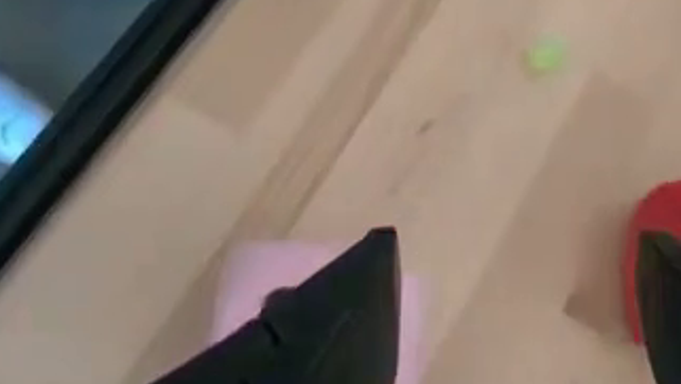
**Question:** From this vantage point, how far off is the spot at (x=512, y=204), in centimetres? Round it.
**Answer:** 36 cm

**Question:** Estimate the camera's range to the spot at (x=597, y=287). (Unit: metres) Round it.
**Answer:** 0.35 m

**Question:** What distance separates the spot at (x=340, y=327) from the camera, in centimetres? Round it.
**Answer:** 7 cm

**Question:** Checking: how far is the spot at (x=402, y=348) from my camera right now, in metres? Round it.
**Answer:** 0.34 m

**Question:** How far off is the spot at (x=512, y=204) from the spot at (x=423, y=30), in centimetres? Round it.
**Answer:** 11 cm

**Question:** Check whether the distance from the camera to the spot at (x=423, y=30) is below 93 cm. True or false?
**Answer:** true

